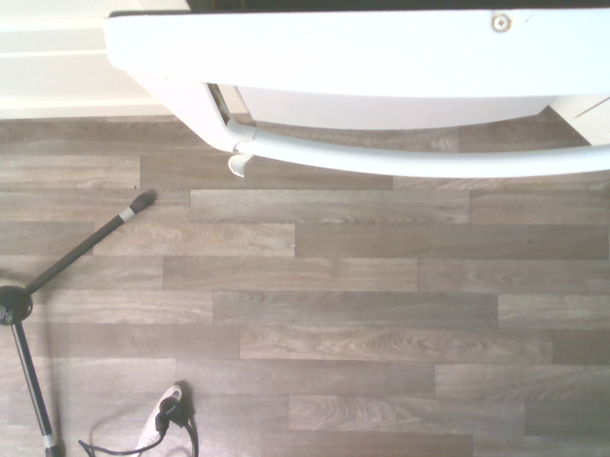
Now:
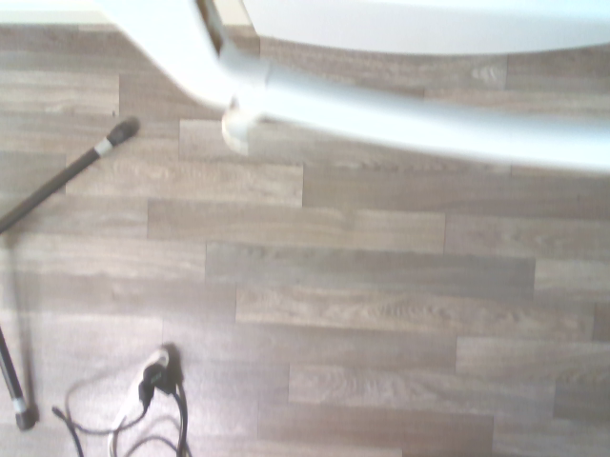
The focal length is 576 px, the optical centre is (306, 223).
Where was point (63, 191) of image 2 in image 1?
[91, 253]
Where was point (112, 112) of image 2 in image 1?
[134, 186]
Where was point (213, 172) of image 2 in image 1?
[219, 231]
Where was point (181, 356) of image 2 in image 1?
[192, 392]
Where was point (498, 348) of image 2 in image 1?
[470, 374]
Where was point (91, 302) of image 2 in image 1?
[115, 347]
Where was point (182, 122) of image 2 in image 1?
[192, 192]
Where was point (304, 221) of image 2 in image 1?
[297, 268]
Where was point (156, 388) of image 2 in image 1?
[171, 422]
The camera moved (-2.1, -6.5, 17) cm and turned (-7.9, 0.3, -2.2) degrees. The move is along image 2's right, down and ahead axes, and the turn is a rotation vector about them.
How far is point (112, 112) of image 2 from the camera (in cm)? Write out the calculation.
Match in image 1: (134, 186)
Lens distortion: small
Corrected for the turn = (134, 186) rotated by (7.9, -0.3, 2.2) degrees = (130, 98)
Shift in x = 130 − 112 = 18 px
Pixels from centre = 130 − 306 = -176 px
Depth = (focal length × move right − pixels from centre × move ahead) / shift = (576 × (-2.1) − (-176) × 17) / 18 = (-1209.6 − (-2992)) / 18 = 1782.4 / 18 = 99.0 cm
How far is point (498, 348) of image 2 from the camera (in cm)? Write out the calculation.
Match in image 1: (470, 374)
Lens distortion: small
Corrected for the turn = (470, 374) rotated by (7.9, -0.3, 2.2) degrees = (458, 297)
Shift in y = 297 − 348 = -51 px
Pixels from centre = 297 − 223 = 74 px
Depth = (focal length × move down − pixels from centre × move ahead) / shift = (576 × (-6.5) − 74 × 17) / (-51) = (-3744 − 1258) / (-51) = -5002 / (-51) = 98.1 cm
